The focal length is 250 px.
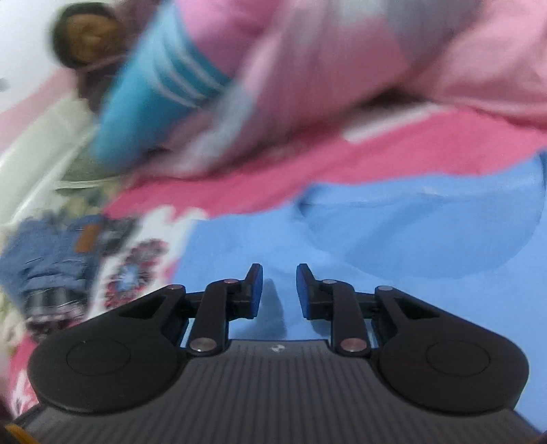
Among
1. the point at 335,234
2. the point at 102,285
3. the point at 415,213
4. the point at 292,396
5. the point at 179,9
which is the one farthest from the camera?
the point at 102,285

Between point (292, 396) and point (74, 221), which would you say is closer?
point (292, 396)

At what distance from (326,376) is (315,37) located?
238 mm

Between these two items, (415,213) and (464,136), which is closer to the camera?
(415,213)

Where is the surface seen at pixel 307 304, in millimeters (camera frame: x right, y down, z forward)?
(12, 37, 97)

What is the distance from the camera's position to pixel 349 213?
18.2cm

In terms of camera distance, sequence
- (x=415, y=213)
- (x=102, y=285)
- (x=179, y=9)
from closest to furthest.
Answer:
(x=415, y=213), (x=179, y=9), (x=102, y=285)

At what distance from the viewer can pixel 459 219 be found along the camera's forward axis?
0.436ft

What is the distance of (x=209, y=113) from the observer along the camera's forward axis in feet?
0.958

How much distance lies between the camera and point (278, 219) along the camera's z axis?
21.3 cm

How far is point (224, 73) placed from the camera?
0.262 meters

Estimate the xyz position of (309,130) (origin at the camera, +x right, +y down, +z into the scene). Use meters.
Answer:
(0.038, -0.097, 0.295)

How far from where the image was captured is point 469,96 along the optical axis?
18.0cm

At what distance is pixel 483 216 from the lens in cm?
12.4

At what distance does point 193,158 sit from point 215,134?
0.202 feet

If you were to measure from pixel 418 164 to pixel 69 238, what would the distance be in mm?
540

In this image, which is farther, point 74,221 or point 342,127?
point 74,221

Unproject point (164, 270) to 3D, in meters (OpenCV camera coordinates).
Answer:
(-0.121, 0.062, 0.249)

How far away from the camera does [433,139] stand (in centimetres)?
19.4

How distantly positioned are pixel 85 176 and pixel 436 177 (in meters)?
0.801

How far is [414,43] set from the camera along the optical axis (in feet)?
0.598

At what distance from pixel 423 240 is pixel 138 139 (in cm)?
40.6

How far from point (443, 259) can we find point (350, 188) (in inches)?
3.79
